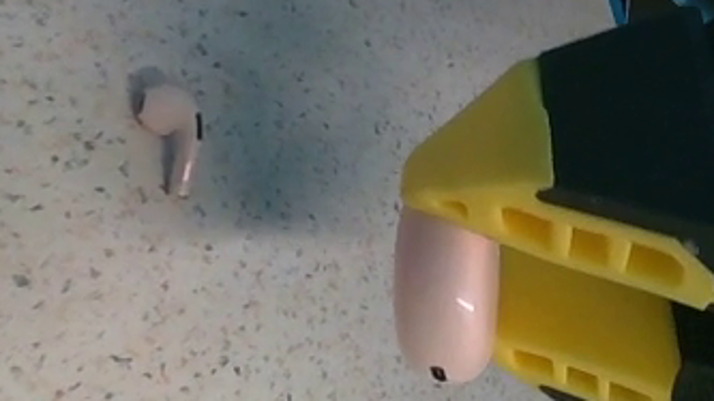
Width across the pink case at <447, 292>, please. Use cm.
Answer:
around 2.2 cm
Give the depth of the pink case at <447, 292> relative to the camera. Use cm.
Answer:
around 17.5 cm
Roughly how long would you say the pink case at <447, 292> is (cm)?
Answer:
around 3.5 cm
